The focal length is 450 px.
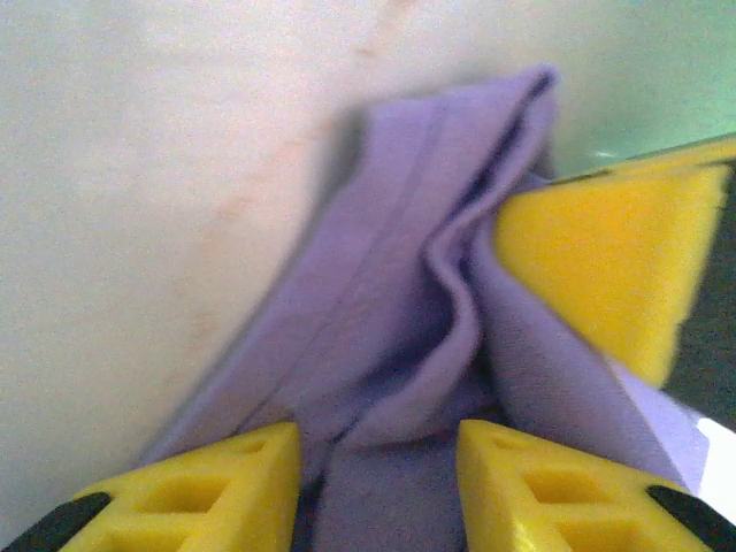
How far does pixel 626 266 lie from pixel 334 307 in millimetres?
49

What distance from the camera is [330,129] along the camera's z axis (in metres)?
0.074

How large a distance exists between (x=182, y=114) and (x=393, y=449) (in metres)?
0.076

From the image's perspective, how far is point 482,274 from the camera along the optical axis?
90 millimetres

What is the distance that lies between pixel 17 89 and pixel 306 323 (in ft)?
0.169

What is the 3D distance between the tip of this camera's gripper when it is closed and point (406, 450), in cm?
0.9

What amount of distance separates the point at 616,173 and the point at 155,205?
0.076 m

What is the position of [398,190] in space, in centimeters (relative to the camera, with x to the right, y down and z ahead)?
(0.5, -1.5, 8.0)

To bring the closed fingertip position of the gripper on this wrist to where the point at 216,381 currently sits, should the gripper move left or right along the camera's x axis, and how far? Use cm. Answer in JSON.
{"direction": "left", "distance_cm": 2.8}

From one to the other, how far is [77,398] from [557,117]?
0.367ft

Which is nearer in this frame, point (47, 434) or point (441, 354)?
point (47, 434)

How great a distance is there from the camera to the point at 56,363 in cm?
6.2

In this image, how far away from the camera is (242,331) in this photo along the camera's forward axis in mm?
77

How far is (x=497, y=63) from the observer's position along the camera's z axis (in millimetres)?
91

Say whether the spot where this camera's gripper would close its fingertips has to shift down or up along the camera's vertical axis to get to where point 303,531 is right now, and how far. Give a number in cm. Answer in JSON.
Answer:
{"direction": "down", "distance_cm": 1.9}

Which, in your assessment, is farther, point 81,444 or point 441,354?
point 441,354

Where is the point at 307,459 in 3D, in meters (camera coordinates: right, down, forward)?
(-0.012, 0.038, 0.092)

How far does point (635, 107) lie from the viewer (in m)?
0.126

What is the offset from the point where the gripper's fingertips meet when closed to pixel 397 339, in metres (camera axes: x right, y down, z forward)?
(0.004, -0.022, 0.000)

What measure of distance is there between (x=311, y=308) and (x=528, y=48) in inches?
2.77

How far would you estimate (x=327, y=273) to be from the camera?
0.080 metres

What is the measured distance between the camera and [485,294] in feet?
0.293

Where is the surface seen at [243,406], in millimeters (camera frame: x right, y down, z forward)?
(-22, 23, 80)

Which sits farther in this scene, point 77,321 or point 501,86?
point 501,86

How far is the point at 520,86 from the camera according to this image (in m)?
0.083
